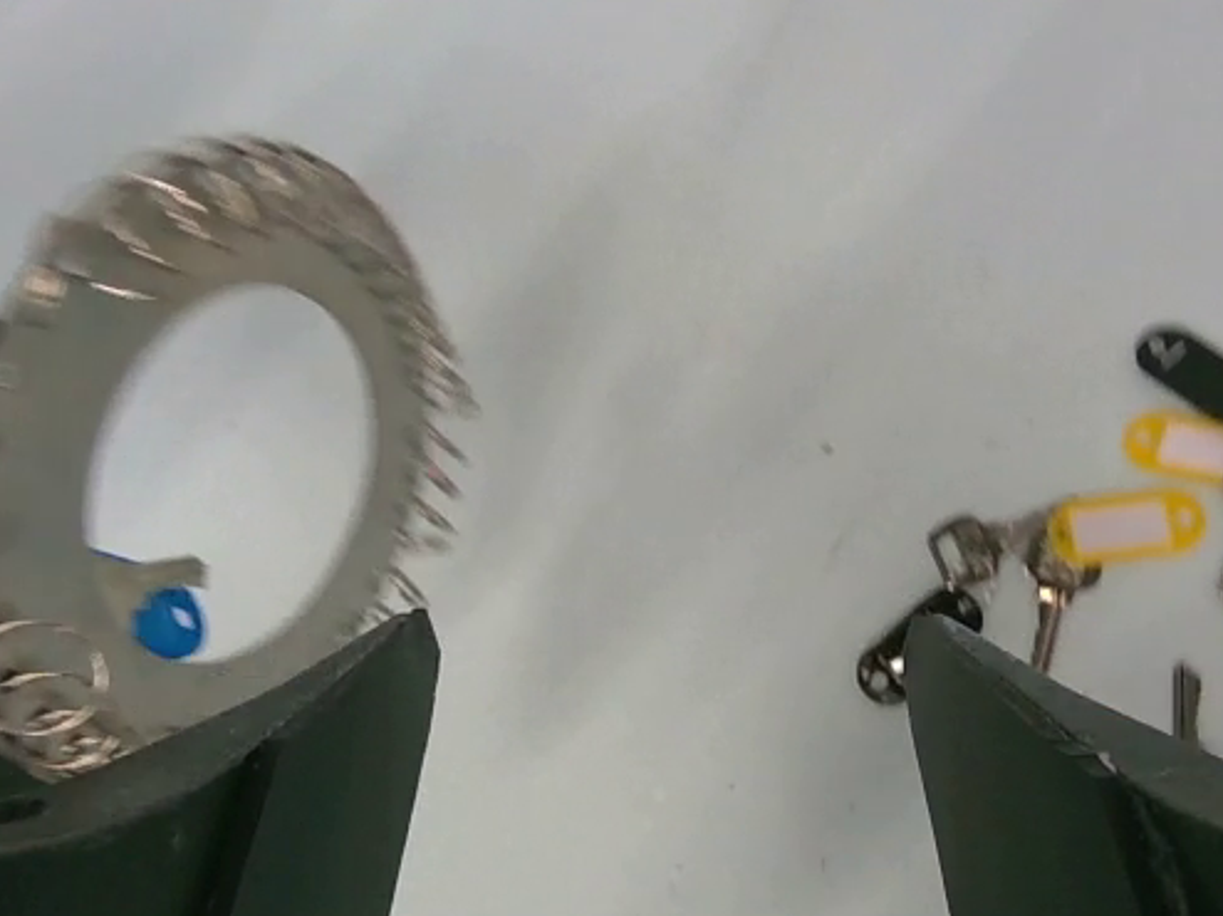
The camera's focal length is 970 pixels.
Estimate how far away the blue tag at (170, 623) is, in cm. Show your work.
Physical size ≈ 1.5 cm
Opposite edges: (170, 587), (170, 657)
Size in the image = 657 − 587 = 70 px
Distance from the camera = focal length × physical size / size in the image = 970 × 1.5 / 70 = 20.8 cm
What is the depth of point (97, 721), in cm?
18.5
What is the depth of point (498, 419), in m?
0.394
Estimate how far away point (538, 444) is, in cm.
38.7
